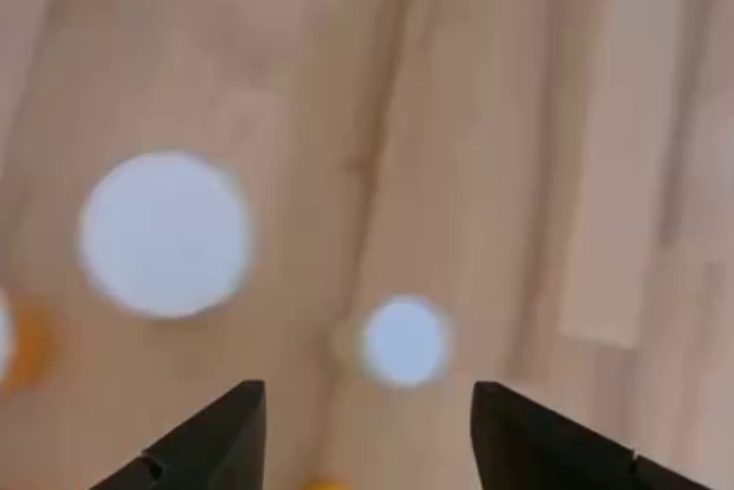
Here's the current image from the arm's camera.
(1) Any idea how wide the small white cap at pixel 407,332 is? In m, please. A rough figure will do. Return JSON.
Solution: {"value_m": 0.03}
